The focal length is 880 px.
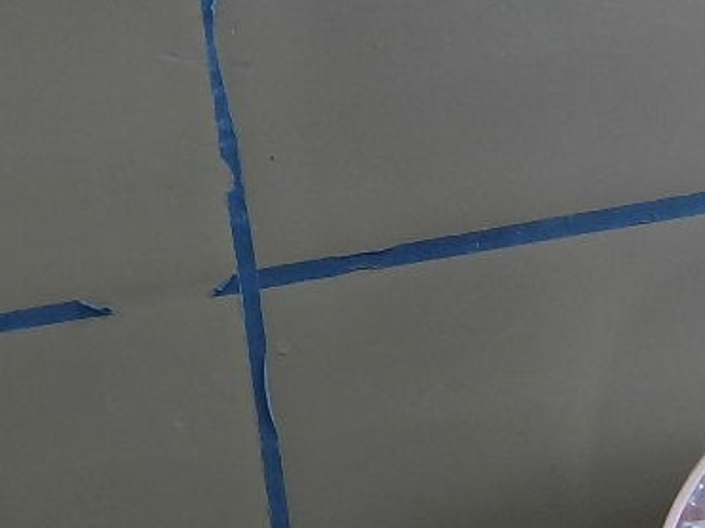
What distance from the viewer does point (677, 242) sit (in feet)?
1.27

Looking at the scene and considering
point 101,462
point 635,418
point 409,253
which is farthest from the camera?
point 101,462

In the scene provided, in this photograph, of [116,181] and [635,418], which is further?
[116,181]

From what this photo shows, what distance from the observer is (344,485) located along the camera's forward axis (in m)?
0.42

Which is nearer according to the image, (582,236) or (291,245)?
(582,236)

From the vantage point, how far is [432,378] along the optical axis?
415mm

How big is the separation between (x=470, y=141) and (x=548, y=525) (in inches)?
7.22

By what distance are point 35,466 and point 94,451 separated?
1.32 inches

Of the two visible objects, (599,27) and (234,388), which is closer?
(599,27)

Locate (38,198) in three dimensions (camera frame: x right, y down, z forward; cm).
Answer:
(-16.0, -3.4, 47.2)

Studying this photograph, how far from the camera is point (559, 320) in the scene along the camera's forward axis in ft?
1.32

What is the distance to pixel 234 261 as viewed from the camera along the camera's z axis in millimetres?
444

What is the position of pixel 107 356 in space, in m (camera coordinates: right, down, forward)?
(-0.123, 0.047, 0.459)

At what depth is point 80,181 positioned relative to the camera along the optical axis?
46.7 cm

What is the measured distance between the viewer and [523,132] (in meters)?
0.41

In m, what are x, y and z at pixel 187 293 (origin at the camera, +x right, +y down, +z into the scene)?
(-0.082, 0.015, 0.449)

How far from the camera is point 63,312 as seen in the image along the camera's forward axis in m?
0.47

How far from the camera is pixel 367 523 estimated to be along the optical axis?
0.42 metres

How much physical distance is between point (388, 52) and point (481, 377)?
163 millimetres

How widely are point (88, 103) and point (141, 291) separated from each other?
0.332ft

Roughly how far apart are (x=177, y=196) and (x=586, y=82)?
208mm

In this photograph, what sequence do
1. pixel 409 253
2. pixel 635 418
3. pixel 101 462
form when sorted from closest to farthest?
pixel 635 418
pixel 409 253
pixel 101 462

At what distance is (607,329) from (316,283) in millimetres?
141
